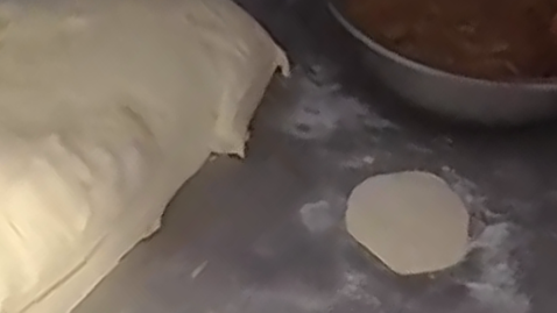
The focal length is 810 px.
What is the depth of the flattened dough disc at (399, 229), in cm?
81.3
